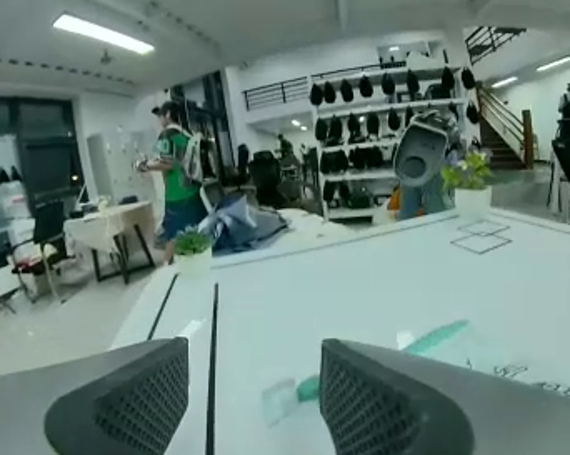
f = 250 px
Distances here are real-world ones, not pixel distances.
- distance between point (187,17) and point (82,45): 1.38 m.
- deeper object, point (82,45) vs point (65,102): Point (65,102).
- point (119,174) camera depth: 3.17 m.
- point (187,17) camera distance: 2.27 m.
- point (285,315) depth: 0.29 m.
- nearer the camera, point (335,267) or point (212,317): Point (212,317).
